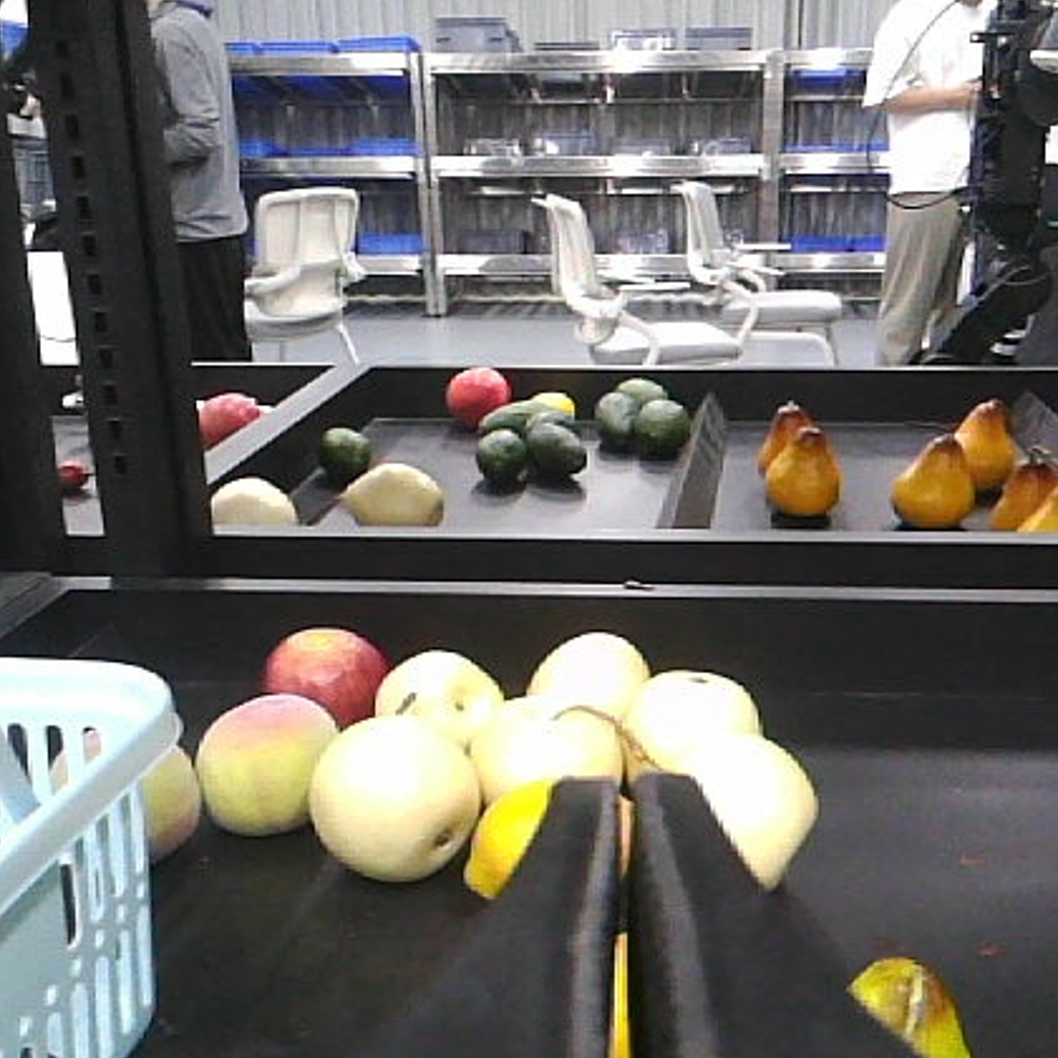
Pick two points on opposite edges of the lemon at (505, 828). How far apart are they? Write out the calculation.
Real span ~ 5.8 cm
Edge pixels: (475, 889), (530, 781)
Span in pixels = sqrt((530 - 475)**2 + (889 - 781)**2) = 121 px
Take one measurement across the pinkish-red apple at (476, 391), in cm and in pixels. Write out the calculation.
Real span ~ 8.0 cm
Edge pixels: (450, 412), (500, 374)
Span in pixels = sqrt((500 - 450)**2 + (412 - 374)**2) = 63 px
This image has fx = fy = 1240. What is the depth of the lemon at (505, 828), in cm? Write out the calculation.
Depth = focal length * real span / span in pixels = 1240 * 5.8 / 121 = 59.4 cm
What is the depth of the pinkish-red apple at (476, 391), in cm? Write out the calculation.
Depth = focal length * real span / span in pixels = 1240 * 8.0 / 63 = 157.5 cm
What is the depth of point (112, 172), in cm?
81.8
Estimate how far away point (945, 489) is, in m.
1.18
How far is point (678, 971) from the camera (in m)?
0.08
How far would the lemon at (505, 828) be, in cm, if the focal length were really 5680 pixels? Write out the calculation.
Depth = focal length * real span / span in pixels = 5680 * 5.8 / 121 = 272.3 cm
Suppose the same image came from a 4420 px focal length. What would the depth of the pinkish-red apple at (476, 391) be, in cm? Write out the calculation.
Depth = focal length * real span / span in pixels = 4420 * 8.0 / 63 = 561.3 cm
